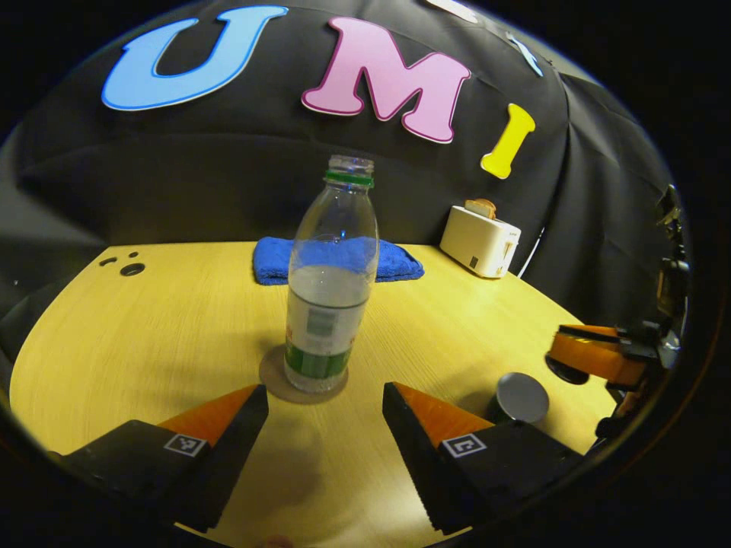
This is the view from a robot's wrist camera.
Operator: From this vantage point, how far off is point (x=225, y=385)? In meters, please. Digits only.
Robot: 0.192
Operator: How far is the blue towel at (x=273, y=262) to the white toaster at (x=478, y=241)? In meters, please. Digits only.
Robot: 0.460
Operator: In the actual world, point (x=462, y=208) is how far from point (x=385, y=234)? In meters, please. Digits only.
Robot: 0.219
